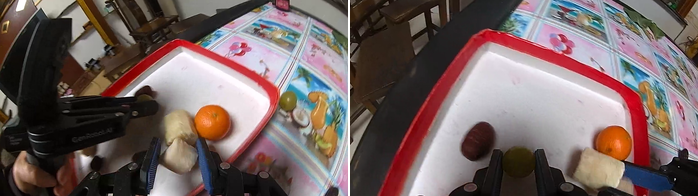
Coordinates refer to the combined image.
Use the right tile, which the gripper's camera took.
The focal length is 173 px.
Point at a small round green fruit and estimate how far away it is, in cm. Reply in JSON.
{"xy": [519, 162], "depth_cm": 11.2}
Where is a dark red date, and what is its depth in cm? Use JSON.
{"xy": [478, 141], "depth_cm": 13.1}
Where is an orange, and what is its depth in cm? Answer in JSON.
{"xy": [613, 142], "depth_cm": 13.1}
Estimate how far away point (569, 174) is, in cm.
13.9
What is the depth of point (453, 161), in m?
0.126
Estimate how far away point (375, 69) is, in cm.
45.6
